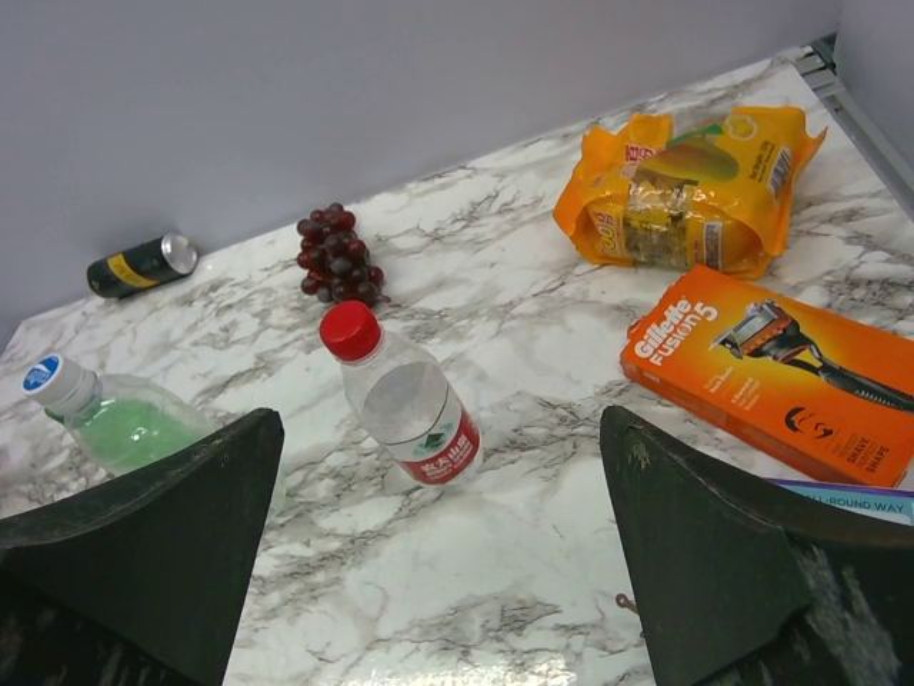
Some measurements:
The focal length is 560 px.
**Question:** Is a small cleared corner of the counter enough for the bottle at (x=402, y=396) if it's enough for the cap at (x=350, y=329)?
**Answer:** no

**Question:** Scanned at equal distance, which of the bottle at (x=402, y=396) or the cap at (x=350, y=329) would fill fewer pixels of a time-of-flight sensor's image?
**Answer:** the cap

